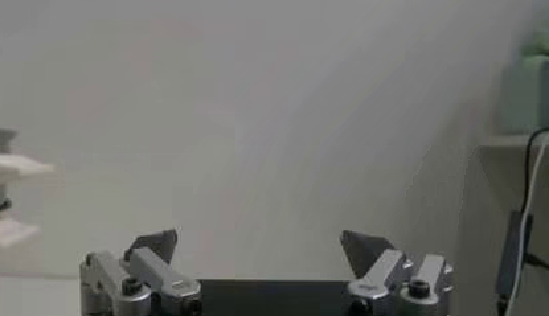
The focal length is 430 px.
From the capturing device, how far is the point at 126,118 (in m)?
0.69

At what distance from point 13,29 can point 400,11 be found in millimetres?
669

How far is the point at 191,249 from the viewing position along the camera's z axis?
0.72 metres

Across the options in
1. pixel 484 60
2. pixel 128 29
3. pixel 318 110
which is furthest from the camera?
pixel 484 60

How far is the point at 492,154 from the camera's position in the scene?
34.29 inches

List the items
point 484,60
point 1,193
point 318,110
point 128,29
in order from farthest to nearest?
point 484,60
point 318,110
point 128,29
point 1,193

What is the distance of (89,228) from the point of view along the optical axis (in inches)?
26.77

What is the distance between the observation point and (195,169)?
0.72 m

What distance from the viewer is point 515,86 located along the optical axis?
32.79 inches

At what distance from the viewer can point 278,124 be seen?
0.76 meters

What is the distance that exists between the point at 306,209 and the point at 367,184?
123mm

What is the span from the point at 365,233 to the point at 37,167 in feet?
1.92

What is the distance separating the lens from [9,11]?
25.18 inches

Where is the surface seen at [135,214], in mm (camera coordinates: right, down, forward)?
(-228, 93, 698)

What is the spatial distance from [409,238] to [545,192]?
1.005 feet

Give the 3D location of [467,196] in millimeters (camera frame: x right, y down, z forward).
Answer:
(365, 72, 858)

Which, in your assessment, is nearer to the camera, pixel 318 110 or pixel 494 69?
pixel 318 110

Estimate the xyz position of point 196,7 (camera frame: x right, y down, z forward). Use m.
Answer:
(-0.132, -0.255, 0.712)

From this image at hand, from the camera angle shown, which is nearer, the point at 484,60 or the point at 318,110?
the point at 318,110

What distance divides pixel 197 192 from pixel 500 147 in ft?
1.85

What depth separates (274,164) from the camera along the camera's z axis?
0.76 meters

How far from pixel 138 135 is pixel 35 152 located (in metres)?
0.16
